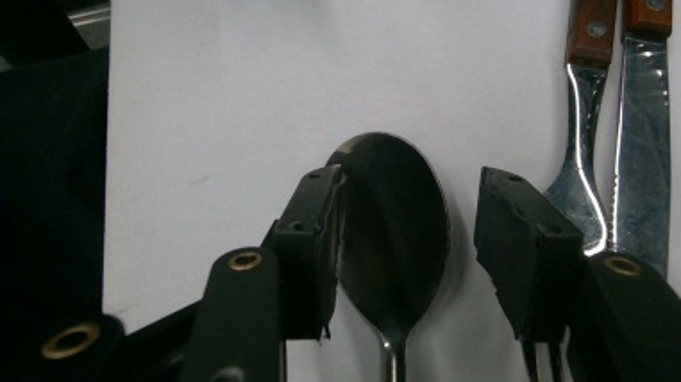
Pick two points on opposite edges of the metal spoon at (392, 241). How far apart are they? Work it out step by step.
Actual span: about 5.8 cm
Endpoints: (381, 134), (405, 359)
Apparent span = sqrt((405 - 381)^2 + (359 - 134)^2) = 226 px
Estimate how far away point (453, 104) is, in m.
0.13
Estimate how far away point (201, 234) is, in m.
0.12
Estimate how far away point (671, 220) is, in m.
0.11
